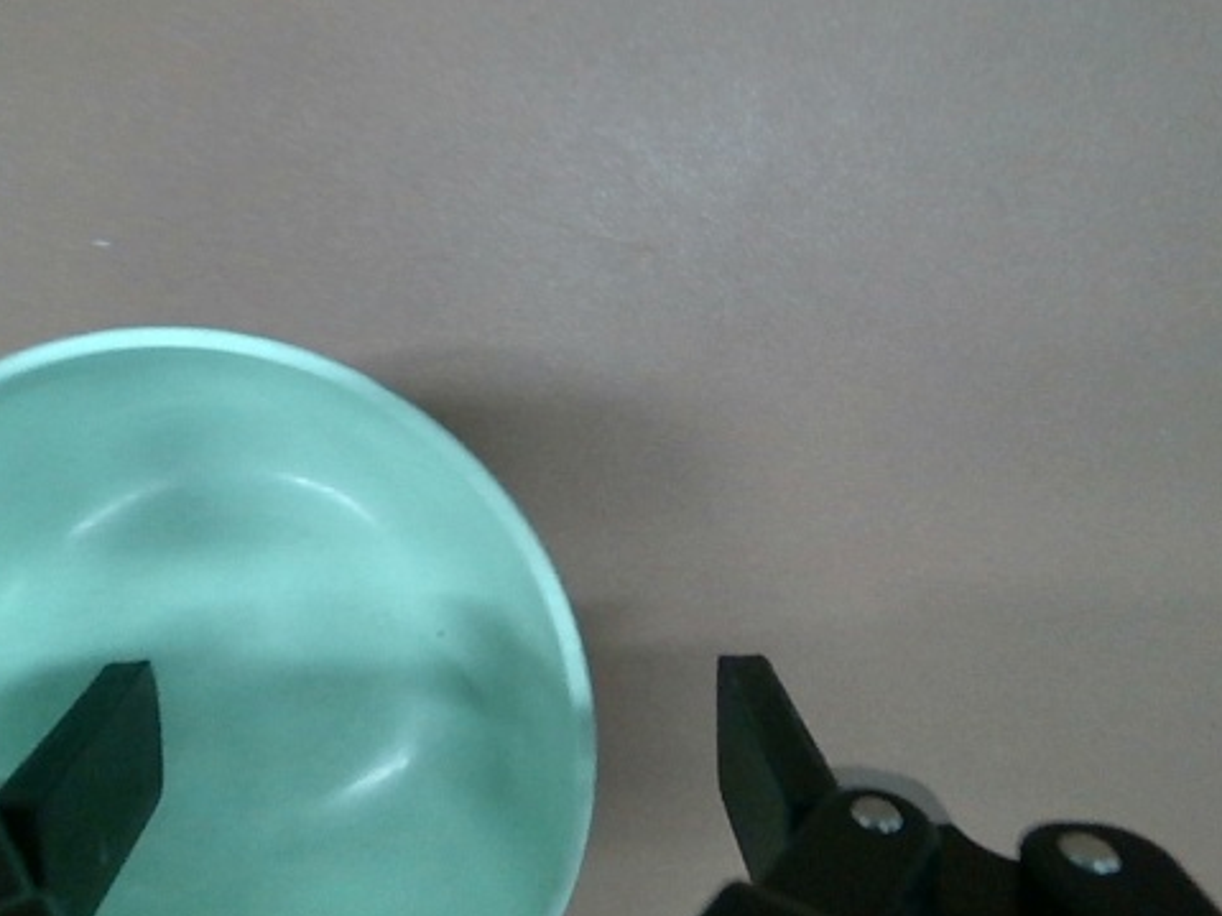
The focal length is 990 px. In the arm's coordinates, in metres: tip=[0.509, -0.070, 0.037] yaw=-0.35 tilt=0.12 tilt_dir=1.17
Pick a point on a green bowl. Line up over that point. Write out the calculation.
Green bowl: at (218, 509)
Spot straight below the gripper: (442, 658)
Offset right in the picture ≈ -0.040 m
Offset up in the picture ≈ 0.027 m
Picture right, in the arm's axes = (cos(yaw), sin(yaw)) = (cos(-0.35), sin(-0.35)) = (0.939, -0.343)
Picture up, in the arm's axes = (-sin(yaw), cos(yaw)) = (0.343, 0.939)
Move = offset right × picture right + offset up × picture up = -0.040 × (0.939, -0.343) + 0.027 × (0.343, 0.939) = (-0.028, 0.039) m
Goal = tip + move = (0.509, -0.070) + (-0.028, 0.039) = (0.481, -0.031) m
Distance to move = √((-0.028)² + 0.039²) = 0.048 m
Already lined up (within 0.02 m)? 0.048 ≥ 0.02, so no
